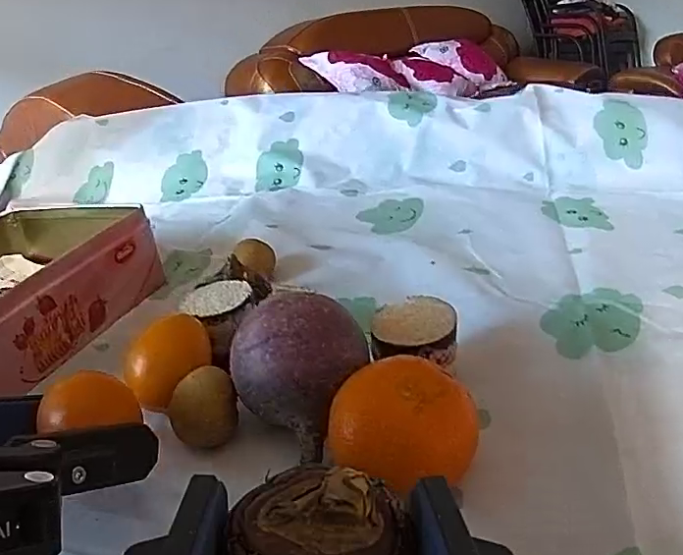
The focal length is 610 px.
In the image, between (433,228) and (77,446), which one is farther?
(433,228)

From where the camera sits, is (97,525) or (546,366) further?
(546,366)

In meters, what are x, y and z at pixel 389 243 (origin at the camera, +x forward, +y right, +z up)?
(0.361, 0.029, 0.021)

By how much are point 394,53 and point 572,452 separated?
122.64 inches

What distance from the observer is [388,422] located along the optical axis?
17.1cm

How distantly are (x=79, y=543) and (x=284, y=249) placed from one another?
8.93 inches

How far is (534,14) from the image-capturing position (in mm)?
3925

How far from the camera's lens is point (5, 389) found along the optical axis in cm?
24.7

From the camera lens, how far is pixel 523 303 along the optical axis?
0.28m

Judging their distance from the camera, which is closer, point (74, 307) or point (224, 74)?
point (74, 307)

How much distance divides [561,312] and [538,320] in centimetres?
1.3

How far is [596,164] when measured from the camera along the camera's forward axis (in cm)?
43.7

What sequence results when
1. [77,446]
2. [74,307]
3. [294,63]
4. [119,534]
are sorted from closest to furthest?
1. [77,446]
2. [119,534]
3. [74,307]
4. [294,63]

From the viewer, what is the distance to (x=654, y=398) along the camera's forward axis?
0.20 meters

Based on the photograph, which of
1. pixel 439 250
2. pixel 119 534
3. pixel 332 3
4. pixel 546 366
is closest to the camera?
pixel 119 534

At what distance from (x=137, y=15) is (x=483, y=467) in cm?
278.8

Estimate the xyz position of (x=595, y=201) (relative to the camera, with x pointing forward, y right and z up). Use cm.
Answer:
(39.8, 17.9, 5.6)

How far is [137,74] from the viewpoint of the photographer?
2.55 metres

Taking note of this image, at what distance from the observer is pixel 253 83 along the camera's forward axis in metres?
2.70

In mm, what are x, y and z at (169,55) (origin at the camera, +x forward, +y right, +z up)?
(2631, -795, 1061)

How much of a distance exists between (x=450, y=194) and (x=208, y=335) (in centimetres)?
25.2

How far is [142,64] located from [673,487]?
2807 mm

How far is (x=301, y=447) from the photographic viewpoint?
200 millimetres
